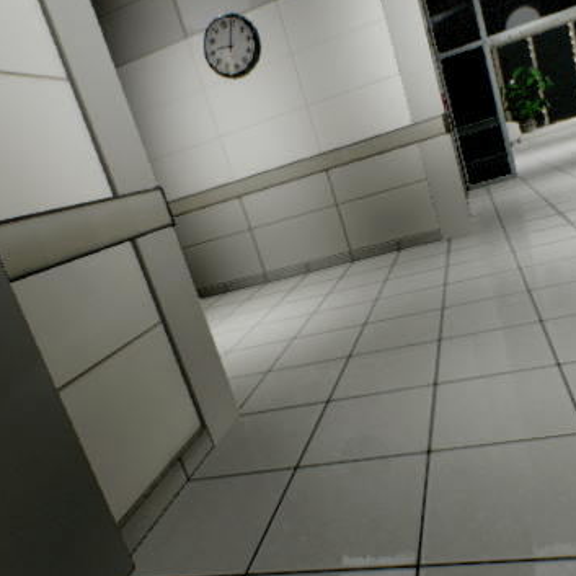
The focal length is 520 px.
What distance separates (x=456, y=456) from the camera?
5.58ft

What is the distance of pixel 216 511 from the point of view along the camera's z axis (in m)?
1.87

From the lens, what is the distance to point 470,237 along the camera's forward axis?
4767 millimetres

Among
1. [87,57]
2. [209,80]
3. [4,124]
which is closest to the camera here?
[4,124]

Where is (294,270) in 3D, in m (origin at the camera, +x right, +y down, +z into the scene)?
(0.09, -0.20, 5.63)

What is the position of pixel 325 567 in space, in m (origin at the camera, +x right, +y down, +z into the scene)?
(0.11, 0.76, 1.43)

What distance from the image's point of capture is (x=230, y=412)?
8.31 feet

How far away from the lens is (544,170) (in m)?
7.55

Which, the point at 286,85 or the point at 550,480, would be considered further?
the point at 286,85

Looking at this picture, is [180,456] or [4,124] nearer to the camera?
[4,124]

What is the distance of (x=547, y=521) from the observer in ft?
4.31

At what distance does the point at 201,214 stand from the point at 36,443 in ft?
14.7

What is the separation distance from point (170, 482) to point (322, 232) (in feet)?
12.2

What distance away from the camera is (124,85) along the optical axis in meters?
5.63

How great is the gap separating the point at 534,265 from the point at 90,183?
2.75 meters

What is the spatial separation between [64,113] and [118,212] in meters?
0.40

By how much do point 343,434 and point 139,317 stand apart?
0.94 metres

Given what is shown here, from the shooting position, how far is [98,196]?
2.05 m

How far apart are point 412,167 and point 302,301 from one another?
174 cm

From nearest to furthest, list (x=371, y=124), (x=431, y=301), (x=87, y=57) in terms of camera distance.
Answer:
1. (x=87, y=57)
2. (x=431, y=301)
3. (x=371, y=124)

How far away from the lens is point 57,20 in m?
2.02

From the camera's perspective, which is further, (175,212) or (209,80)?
(175,212)

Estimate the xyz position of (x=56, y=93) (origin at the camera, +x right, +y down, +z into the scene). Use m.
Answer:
(-0.84, -0.71, 1.97)
